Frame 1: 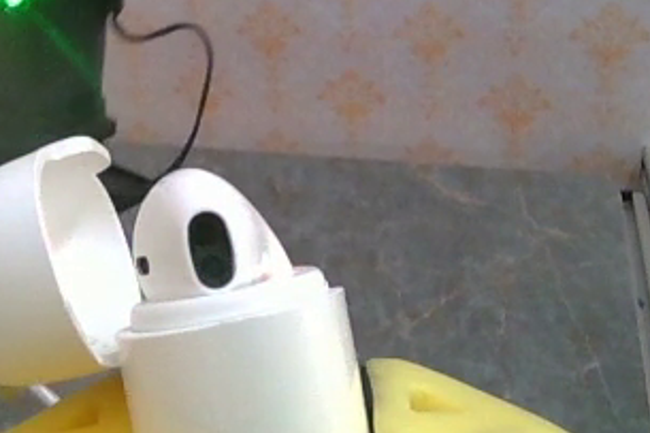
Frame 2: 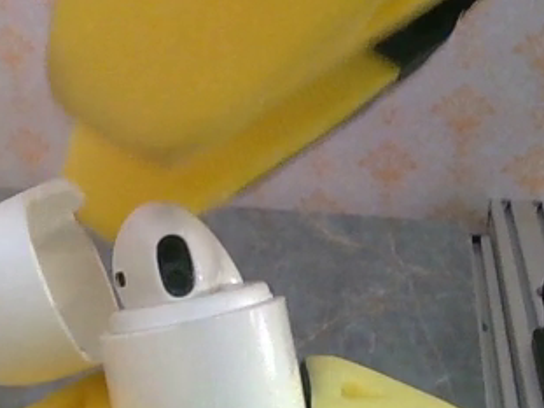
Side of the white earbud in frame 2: left.
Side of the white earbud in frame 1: left.
